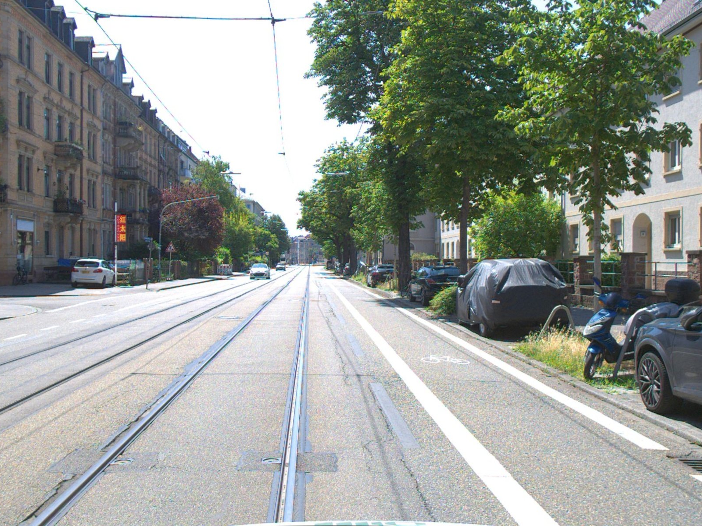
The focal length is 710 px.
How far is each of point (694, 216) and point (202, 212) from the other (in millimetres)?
49673

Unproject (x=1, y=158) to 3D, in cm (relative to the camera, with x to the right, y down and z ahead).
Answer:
(-1970, -563, 3945)

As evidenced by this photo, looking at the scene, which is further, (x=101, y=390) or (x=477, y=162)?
(x=477, y=162)

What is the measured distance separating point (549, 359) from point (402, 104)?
12562 mm

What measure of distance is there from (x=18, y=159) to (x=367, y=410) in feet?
130

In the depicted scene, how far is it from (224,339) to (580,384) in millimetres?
7137

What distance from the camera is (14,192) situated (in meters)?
40.4

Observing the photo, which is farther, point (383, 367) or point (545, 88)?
point (545, 88)

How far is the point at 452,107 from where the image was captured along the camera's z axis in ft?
67.3

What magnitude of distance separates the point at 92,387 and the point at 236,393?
183 cm

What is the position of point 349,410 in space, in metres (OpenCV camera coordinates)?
(-0.01, 1.48, 7.45)

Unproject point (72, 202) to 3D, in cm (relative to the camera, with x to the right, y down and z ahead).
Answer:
(-1888, -389, 4746)

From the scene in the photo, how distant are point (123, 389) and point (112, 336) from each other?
6415 mm

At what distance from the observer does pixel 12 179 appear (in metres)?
40.2

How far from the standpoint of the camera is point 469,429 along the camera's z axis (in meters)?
6.81

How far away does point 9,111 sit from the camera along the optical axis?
1563 inches

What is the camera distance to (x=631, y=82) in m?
10.6

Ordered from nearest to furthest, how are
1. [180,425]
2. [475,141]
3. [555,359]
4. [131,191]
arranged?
[180,425], [555,359], [475,141], [131,191]

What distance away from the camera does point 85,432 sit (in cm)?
631

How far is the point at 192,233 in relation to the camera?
217 ft

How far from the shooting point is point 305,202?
76257mm

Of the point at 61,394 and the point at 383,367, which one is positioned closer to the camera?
the point at 61,394

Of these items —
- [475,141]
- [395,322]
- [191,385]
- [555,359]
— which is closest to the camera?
[191,385]
